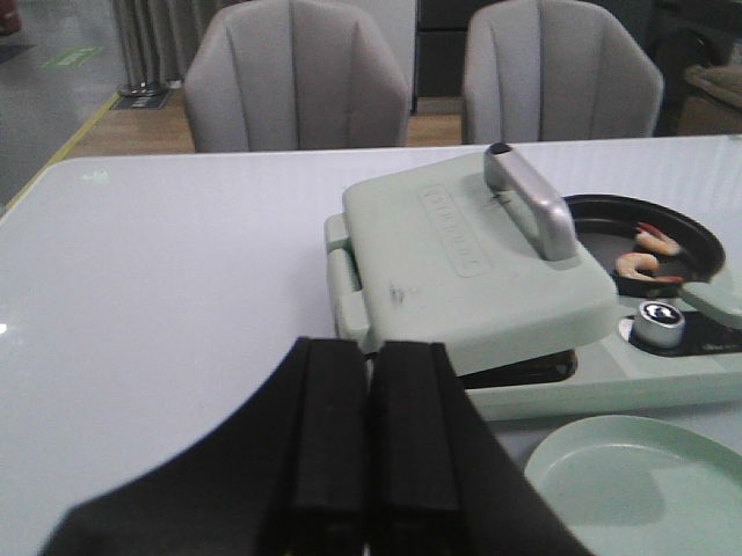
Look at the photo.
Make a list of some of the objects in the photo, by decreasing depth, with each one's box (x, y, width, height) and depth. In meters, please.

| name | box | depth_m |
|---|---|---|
| gray chair | [463, 0, 200, 144] | 1.393 |
| gray chair | [184, 0, 228, 152] | 1.308 |
| black round pan | [565, 195, 160, 103] | 0.598 |
| shrimp | [635, 222, 46, 34] | 0.565 |
| shrimp | [616, 253, 67, 30] | 0.520 |
| light green electric grill | [326, 146, 291, 229] | 0.422 |
| light green plate | [525, 416, 217, 140] | 0.385 |

